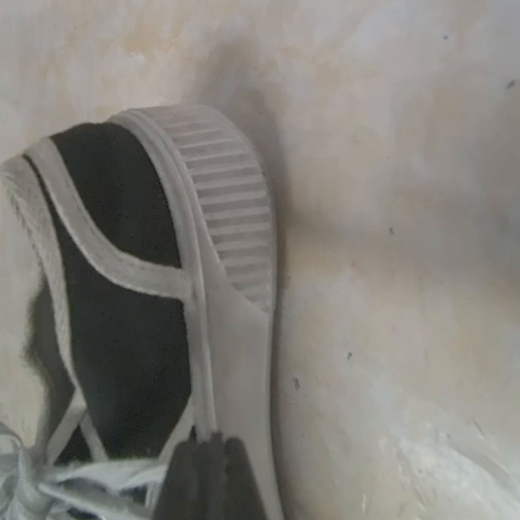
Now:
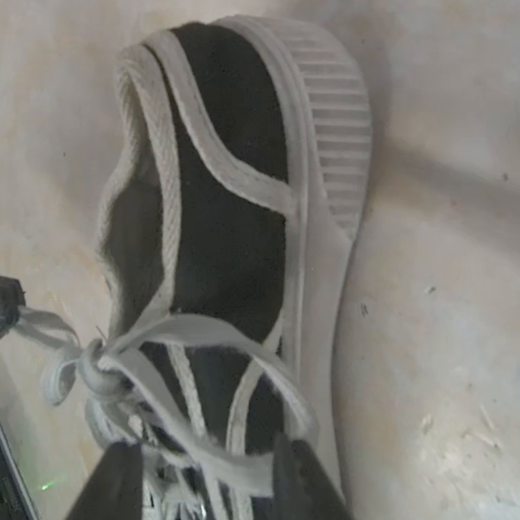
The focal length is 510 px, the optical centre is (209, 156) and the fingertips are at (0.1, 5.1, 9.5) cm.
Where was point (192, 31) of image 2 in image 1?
[74, 134]
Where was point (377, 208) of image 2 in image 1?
[292, 275]
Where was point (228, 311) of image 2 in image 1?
[141, 402]
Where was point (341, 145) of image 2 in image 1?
[235, 220]
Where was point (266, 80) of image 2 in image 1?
[149, 169]
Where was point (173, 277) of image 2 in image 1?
[75, 376]
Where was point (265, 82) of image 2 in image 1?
[148, 171]
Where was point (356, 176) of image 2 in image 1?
[258, 248]
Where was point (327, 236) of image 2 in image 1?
[236, 312]
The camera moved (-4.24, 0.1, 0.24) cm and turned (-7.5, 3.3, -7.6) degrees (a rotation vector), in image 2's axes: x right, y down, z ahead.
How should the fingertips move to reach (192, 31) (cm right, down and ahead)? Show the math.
Match in image 1: (74, 134)
Lens distortion: small
Corrected for the turn = (74, 134) rotated by (7.5, -3.3, 7.6) degrees = (48, 45)
Shift in x = 48 − 192 = -144 px
Pixels from centre = 48 − 209 = -161 px
Depth = (focal length × move right − pixels from centre × move ahead) / shift = (510 × (-4.24) − (-161) × 0.24) / (-144) = (-2162.4 − (-38.64)) / (-144) = -2123.76 / (-144) = 14.7 cm
Right of the camera ≈ -0.5 cm
Down from the camera ≈ -3.4 cm
From the fingertips = (right, down, depth) − fingertips = (-0.5, -3.4, 14.7) − (0.1, 5.1, 9.5) = (-0.6, -8.5, 5.2) cm
Would closing now pinch that exact spot? no
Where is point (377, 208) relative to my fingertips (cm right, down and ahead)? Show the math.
Match in image 1: (292, 275)
Lens distortion: small
Corrected for the turn = (292, 275) rotated by (7.5, -3.3, 7.6) degrees = (249, 214)
Shift in x = 249 − 377 = -128 px
Pixels from centre = 249 − 209 = 40 px
Depth = (focal length × move right − pixels from centre × move ahead) / shift = (510 × (-4.24) − 40 × 0.24) / (-128) = (-2162.4 − 9.6) / (-128) = -2172 / (-128) = 17.0 cm
Right of the camera = (x − centre x) × depth / focal length = (377 − 209) × 17.0 / 510 = 5.6 cm
Down from the camera = (y − centre y) × depth / focal length = (208 − 156) × 17.0 / 510 = 1.7 cm
From the fingertips = (right, down, depth) − fingertips = (5.6, 1.7, 17.0) − (0.1, 5.1, 9.5) = (5.5, -3.4, 7.5) cm
Would closing now pinch that exact spot? no
